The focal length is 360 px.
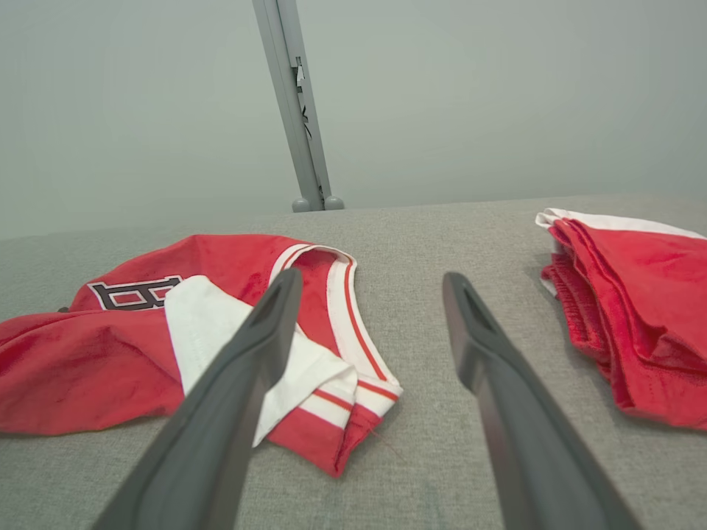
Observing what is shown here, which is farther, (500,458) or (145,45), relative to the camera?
(145,45)

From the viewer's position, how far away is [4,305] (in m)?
0.35

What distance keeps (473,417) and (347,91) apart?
1.831 ft

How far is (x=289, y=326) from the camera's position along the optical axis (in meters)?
0.09

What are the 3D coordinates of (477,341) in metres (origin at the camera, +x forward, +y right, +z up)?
(0.078, 0.028, -0.017)

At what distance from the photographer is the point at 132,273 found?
282 millimetres

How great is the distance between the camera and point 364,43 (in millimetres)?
550

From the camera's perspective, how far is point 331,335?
247 millimetres

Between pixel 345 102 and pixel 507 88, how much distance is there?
0.880ft

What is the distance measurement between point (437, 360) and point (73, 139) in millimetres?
861

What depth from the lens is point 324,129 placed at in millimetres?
646

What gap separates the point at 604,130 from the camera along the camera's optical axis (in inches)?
22.24

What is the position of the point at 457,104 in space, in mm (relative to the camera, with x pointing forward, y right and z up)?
(581, 174, 270)

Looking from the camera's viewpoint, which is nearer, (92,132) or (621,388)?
(621,388)

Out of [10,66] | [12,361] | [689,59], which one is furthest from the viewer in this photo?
[10,66]

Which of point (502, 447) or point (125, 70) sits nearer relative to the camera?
point (502, 447)

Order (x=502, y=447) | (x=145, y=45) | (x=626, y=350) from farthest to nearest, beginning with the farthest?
(x=145, y=45) > (x=626, y=350) > (x=502, y=447)

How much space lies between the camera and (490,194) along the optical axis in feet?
2.19

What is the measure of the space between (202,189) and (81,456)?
0.63 meters

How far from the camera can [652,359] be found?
6.59 inches

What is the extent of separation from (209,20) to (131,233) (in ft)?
1.21

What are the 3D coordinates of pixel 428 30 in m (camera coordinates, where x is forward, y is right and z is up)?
(0.524, 0.114, 0.356)

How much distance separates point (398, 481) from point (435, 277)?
6.16 inches
